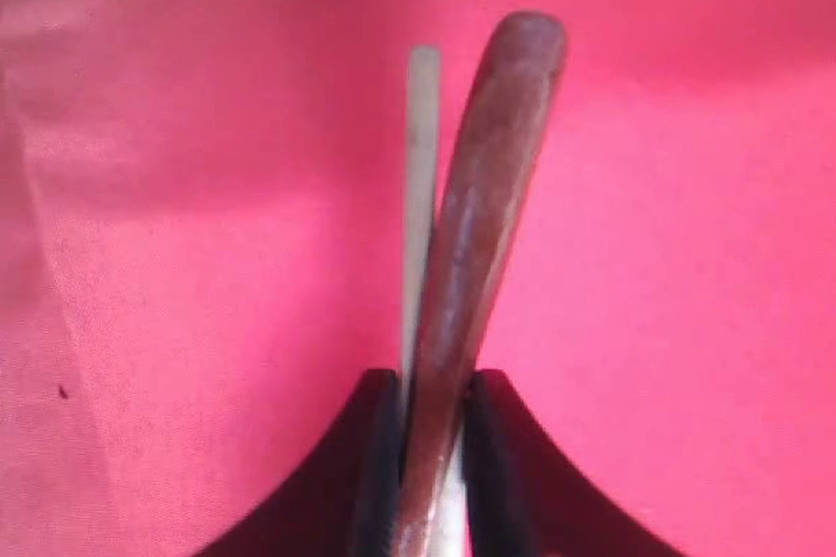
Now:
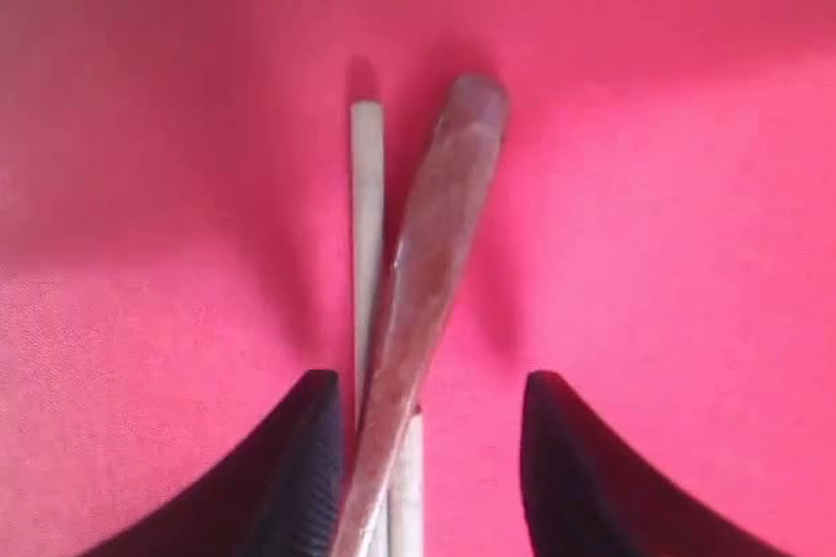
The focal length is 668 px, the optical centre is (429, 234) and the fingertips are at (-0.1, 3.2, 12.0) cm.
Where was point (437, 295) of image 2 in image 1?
[481, 255]
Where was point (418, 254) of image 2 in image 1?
[464, 213]
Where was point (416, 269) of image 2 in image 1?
[462, 224]
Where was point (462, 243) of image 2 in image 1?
[508, 197]
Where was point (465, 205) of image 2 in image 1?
[509, 155]
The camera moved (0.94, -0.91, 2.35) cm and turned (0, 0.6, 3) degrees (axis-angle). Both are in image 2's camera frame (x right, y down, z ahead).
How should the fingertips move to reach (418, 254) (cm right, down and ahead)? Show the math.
In image 1: (464, 213)
Lens distortion: small
With the camera's turn undone = (464, 213) rotated by (0, -0.6, -3) degrees = (456, 211)
Disparity in y = 211 - 254 = -43 px
Pixels from centre = 211 - 234 = -23 px
Depth = (focal length * move down - pixels from centre * move ahead) / disparity = (668 * (-0.91) - (-23) * 2.35) / (-43) = (-607.88 - (-54.05)) / (-43) = -553.83 / (-43) = 12.9 cm
Right of the camera = (x - centre x) * depth / focal length = (418 - 429) * 12.9 / 668 = -0.2 cm
Down from the camera = (y - centre y) * depth / focal length = (254 - 234) * 12.9 / 668 = 0.4 cm
From the fingertips = (right, down, depth) - fingertips = (-0.2, 0.4, 12.9) - (-0.1, 3.2, 12.0) = (-0.1, -2.8, 0.9) cm
If I closed now, would that point be between the fingertips? no
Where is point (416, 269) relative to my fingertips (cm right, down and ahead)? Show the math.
In image 1: (462, 224)
Lens distortion: small
With the camera's turn undone = (462, 224) rotated by (0, -0.6, -3) degrees = (454, 222)
Disparity in y = 222 - 269 = -47 px
Pixels from centre = 222 - 234 = -12 px
Depth = (focal length * move down - pixels from centre * move ahead) / disparity = (668 * (-0.91) - (-12) * 2.35) / (-47) = (-607.88 - (-28.2)) / (-47) = -579.68 / (-47) = 12.3 cm
Right of the camera = (x - centre x) * depth / focal length = (416 - 429) * 12.3 / 668 = -0.2 cm
Down from the camera = (y - centre y) * depth / focal length = (269 - 234) * 12.3 / 668 = 0.6 cm
From the fingertips = (right, down, depth) - fingertips = (-0.2, 0.6, 12.3) - (-0.1, 3.2, 12.0) = (-0.1, -2.6, 0.3) cm
If I closed now, would that point be between the fingertips? no
